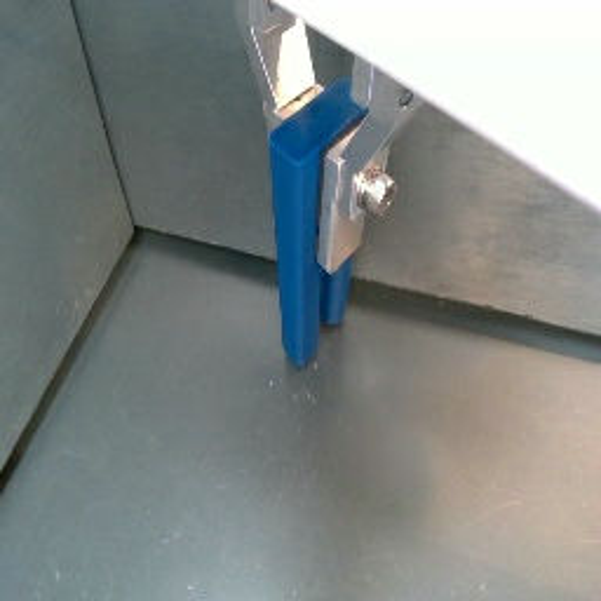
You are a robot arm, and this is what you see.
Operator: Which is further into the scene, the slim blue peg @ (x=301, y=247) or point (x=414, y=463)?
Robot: I think point (x=414, y=463).
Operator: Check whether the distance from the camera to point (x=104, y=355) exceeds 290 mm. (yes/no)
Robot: no
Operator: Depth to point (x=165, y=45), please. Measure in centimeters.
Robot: About 22.2 cm from the camera.
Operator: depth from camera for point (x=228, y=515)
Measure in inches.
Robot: Estimated at 6.5 in.
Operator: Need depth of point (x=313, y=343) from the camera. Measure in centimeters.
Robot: It's 18.9 cm away.
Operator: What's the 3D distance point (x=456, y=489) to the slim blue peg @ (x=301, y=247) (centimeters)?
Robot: ~10.8 cm
